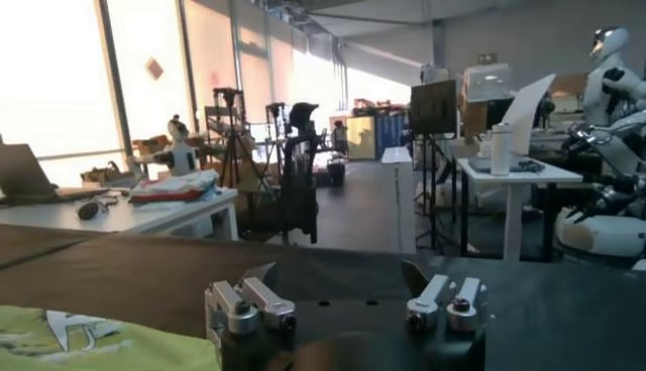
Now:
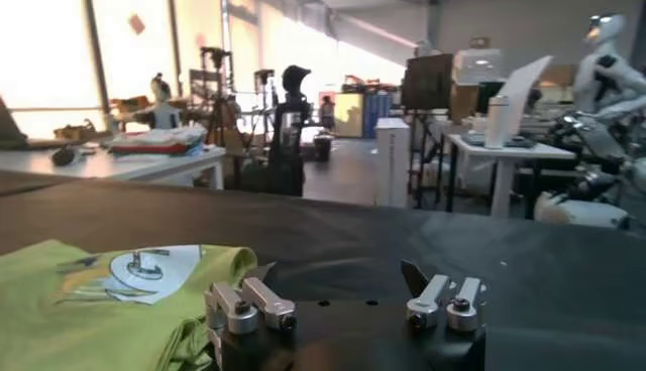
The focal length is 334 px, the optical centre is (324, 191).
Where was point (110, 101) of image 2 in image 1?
[132, 142]
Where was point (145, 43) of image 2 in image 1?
[163, 87]
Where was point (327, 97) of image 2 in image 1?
[338, 122]
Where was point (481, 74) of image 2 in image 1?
[491, 89]
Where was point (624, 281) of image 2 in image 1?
[614, 331]
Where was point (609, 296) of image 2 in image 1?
[596, 350]
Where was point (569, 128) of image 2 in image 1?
[583, 143]
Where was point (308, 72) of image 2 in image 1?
[315, 106]
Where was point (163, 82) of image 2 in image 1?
[179, 123]
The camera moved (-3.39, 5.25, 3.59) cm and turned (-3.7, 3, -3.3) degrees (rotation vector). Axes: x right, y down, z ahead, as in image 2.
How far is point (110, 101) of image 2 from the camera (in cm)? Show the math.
Match in image 1: (132, 142)
Lens distortion: small
Without the rotation = (132, 142) rotated by (3.7, -3, 3.3) degrees = (109, 106)
Disparity in y = 106 - 101 = 5 px, too small to triangulate
Depth by eye ~ 394.3 cm
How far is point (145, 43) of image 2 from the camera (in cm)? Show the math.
Match in image 1: (163, 87)
Lens distortion: small
Without the rotation = (163, 87) rotated by (3.7, -3, 3.3) degrees = (144, 49)
Disparity in y = 49 - 43 = 6 px, too small to triangulate
Depth by eye ~ 437.6 cm
